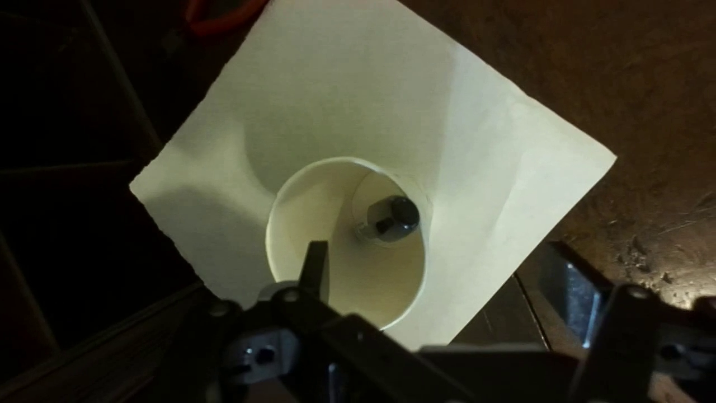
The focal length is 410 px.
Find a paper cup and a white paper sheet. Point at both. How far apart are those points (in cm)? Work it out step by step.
Paper cup: at (376, 273), depth ≈ 23.7 cm
White paper sheet: at (347, 81), depth ≈ 30.1 cm
Offset across the image ≈ 13.1 cm
Depth offset = 30.1 - 23.7 = 6.4 cm
Straight-line distance = √(offset across the image² + depth offset²) = √(13.1² + 6.4²) = 14.6 cm
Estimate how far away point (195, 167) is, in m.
0.347
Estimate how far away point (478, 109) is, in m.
0.279
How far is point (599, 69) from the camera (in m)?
0.259
